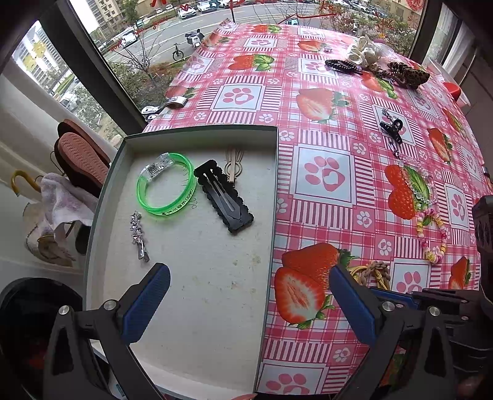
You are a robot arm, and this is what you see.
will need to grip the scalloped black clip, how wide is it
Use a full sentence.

The true width of the scalloped black clip is 3 cm.

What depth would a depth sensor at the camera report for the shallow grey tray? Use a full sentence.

The shallow grey tray lies at roughly 17 cm from the camera.

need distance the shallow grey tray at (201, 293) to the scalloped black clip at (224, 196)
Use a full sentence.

Going straight from the shallow grey tray to the scalloped black clip covers 10 cm.

